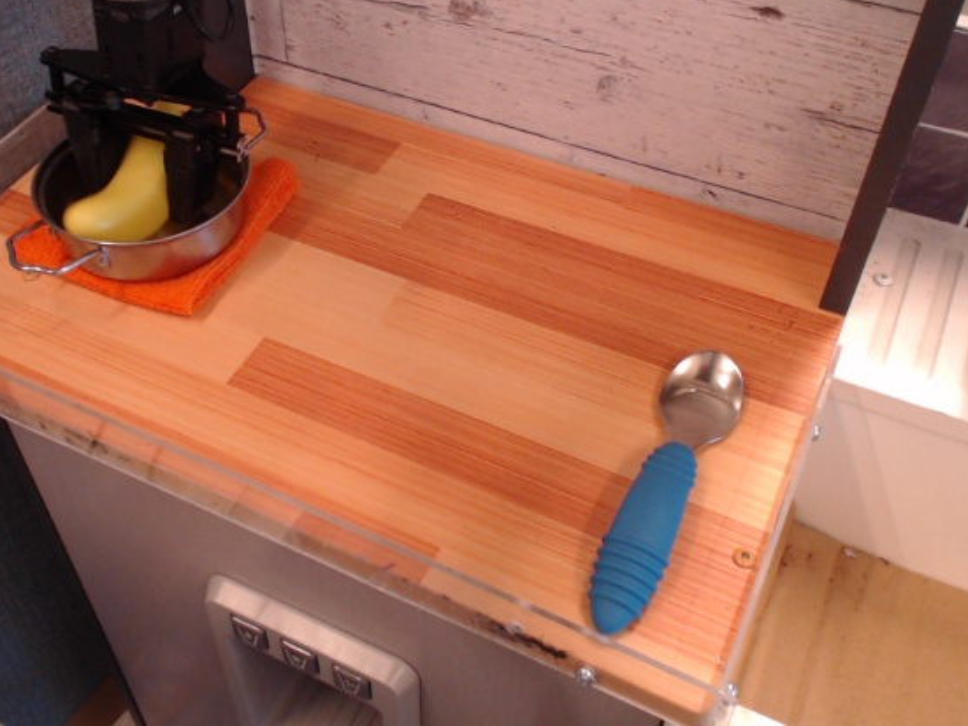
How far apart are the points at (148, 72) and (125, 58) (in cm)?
1.2
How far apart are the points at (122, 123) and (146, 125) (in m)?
0.014
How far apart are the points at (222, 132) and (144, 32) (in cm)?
5.4
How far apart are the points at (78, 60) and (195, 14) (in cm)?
5.8
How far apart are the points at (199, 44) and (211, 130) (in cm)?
4.4
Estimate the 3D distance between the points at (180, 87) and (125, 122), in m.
0.036
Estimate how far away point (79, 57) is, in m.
0.492
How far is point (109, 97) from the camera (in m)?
0.501
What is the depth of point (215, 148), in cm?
48.3
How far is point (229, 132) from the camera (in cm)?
47.8
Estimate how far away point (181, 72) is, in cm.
48.8
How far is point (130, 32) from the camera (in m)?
0.457
